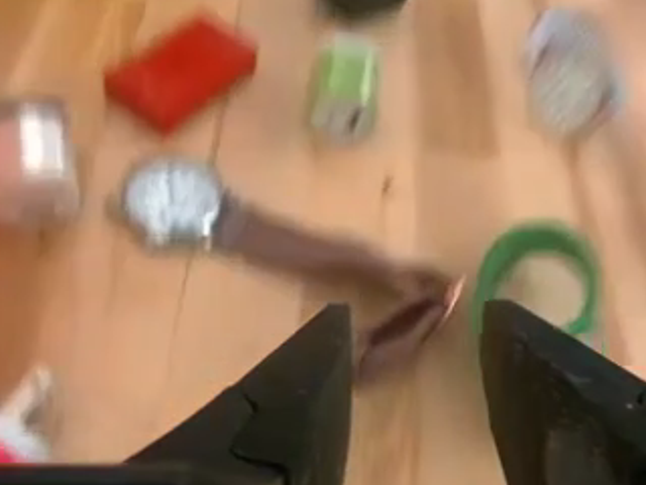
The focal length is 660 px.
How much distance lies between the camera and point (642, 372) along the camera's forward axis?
0.259 m

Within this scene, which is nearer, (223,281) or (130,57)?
(223,281)

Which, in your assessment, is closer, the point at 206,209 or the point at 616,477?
the point at 616,477

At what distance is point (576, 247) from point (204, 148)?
16.0 centimetres

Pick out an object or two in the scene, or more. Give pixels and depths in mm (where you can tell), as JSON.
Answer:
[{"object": "red block", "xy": [184, 67], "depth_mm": 284}, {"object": "green band ring", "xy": [537, 271]}, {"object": "brown strap", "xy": [174, 203], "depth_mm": 256}]

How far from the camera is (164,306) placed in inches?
9.47

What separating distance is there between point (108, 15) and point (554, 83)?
0.760 ft

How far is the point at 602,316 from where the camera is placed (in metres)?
0.270

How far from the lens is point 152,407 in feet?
0.725

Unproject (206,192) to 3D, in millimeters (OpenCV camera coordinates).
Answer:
(-46, -20, 262)

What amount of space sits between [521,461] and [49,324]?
0.187 metres

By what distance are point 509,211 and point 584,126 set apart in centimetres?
7.9

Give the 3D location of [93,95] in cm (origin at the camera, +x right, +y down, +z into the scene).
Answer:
(-9.9, -6.4, 28.7)

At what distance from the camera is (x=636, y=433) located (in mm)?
62

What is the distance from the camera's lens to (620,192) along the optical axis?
12.25 inches

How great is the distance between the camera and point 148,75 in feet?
0.912

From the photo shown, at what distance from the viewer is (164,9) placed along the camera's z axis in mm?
324

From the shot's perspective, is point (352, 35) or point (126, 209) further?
point (352, 35)
